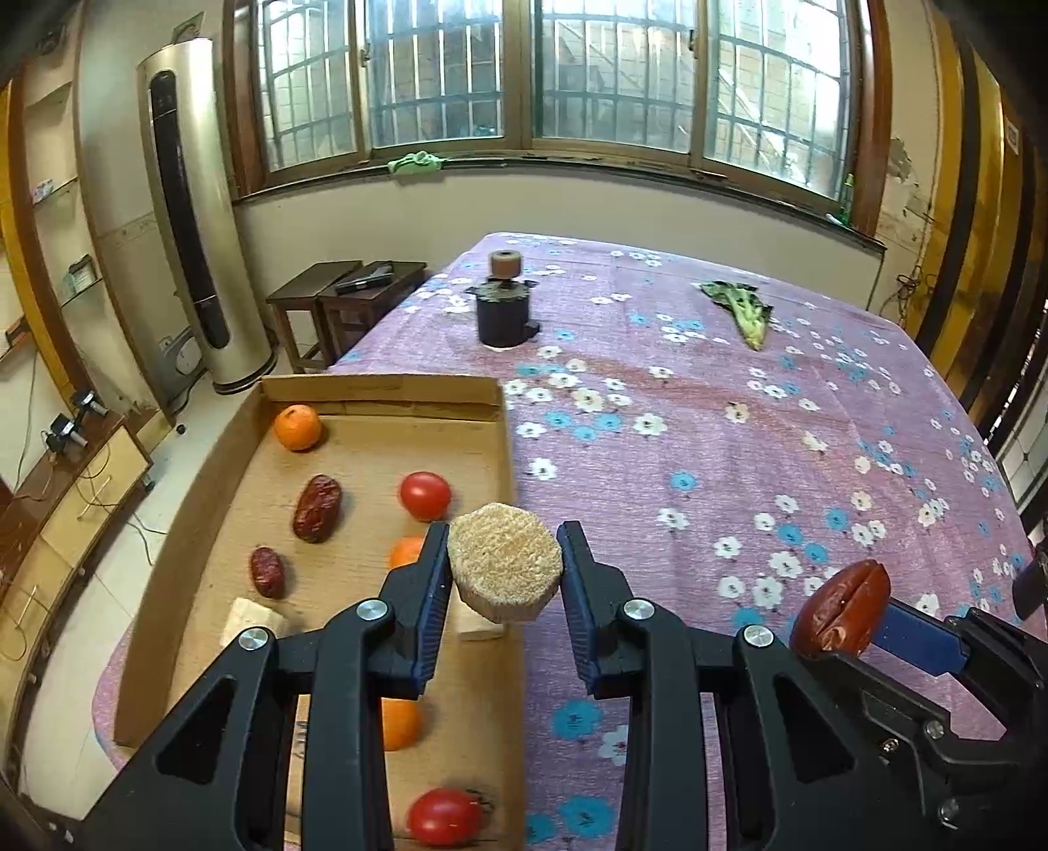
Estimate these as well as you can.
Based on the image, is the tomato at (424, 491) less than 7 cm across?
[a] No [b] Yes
[b] Yes
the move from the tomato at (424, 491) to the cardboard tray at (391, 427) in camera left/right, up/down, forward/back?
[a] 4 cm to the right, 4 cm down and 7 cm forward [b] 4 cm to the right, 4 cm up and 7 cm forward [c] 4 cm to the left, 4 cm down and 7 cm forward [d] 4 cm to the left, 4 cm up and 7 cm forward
[d] 4 cm to the left, 4 cm up and 7 cm forward
